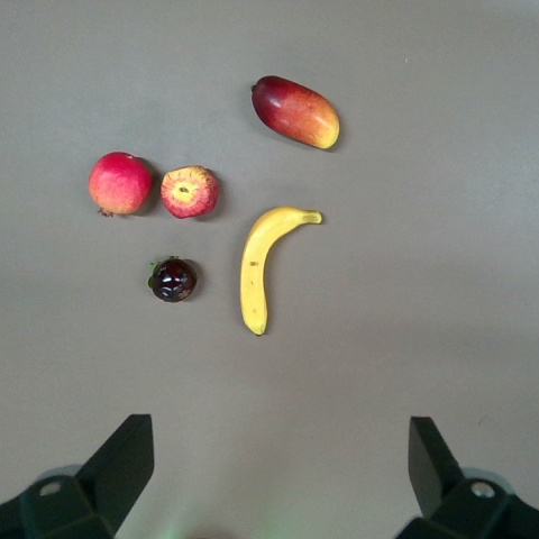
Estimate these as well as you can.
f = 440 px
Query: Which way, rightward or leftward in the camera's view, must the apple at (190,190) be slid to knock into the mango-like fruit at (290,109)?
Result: Rightward
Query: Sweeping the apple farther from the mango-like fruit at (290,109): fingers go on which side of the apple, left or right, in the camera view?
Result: Right
